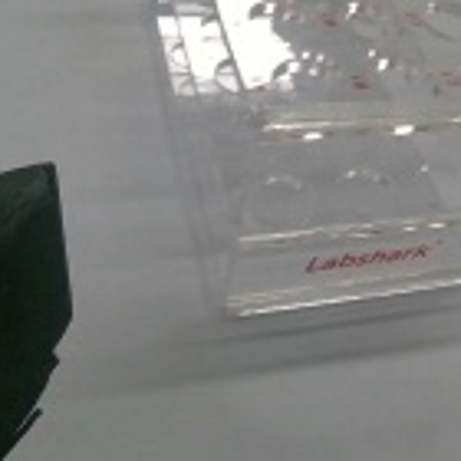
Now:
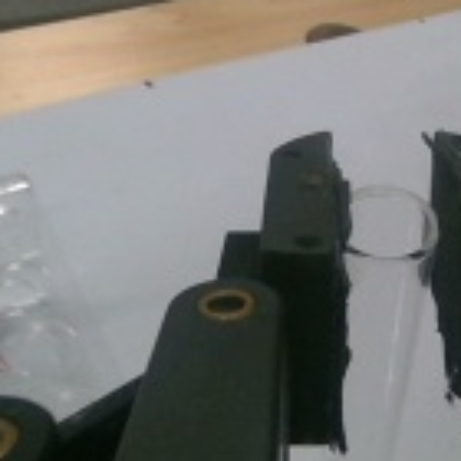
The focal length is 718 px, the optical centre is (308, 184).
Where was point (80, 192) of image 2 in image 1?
out of view
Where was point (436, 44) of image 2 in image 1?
out of view
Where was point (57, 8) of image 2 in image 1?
out of view
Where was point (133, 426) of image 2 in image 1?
on the gripper
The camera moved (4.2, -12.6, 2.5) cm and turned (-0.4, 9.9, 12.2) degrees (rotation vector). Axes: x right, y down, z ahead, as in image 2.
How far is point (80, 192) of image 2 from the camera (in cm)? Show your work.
Same point in image 1: out of view, so can't triangulate
Estimated depth ~ 33.1 cm
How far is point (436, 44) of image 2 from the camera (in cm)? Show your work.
Same point in image 1: out of view, so can't triangulate
Estimated depth ~ 47.1 cm
